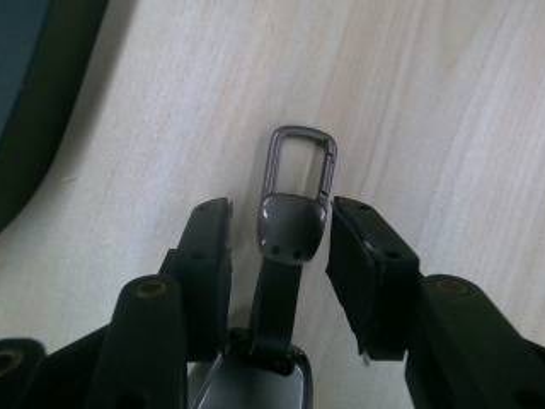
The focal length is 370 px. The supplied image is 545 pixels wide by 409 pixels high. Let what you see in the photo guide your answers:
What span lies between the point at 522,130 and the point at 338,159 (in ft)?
0.212

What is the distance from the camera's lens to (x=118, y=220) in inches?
4.57

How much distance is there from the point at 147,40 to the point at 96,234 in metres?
0.064

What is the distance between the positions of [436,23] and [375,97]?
0.107ft

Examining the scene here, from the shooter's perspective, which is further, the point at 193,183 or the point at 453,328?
the point at 193,183

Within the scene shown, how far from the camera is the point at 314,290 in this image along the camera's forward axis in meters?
0.125

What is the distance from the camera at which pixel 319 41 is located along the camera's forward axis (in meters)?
0.122

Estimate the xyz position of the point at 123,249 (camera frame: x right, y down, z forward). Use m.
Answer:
(-0.048, 0.015, 0.117)

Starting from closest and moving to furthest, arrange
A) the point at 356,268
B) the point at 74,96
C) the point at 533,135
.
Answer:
the point at 356,268, the point at 74,96, the point at 533,135

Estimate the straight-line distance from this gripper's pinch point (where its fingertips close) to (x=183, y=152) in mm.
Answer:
39

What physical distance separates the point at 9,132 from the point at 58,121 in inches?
0.90

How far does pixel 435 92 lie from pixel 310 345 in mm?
95

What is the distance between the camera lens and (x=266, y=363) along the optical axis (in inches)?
3.55

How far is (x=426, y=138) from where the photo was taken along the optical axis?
0.128 meters

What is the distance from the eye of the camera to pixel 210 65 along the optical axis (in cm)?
11.8

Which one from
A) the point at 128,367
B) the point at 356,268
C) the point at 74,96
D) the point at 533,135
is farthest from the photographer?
the point at 533,135

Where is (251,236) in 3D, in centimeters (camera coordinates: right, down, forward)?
(-0.7, 1.0, 12.2)

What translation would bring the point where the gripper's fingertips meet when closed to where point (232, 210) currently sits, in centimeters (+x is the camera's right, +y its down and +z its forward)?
(-1.4, -0.6, 0.7)

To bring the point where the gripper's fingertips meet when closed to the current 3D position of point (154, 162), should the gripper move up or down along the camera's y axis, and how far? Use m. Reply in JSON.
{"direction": "up", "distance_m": 0.021}

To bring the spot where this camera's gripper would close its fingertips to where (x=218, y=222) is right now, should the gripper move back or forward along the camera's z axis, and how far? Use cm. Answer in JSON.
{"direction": "back", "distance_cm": 2.9}

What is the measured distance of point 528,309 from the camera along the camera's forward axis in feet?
0.441

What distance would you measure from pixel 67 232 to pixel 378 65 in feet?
0.379

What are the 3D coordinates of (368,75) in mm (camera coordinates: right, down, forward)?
(32, -43, 125)

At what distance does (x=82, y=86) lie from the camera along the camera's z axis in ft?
0.370

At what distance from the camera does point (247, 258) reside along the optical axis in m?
0.122

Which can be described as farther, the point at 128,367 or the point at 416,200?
the point at 416,200
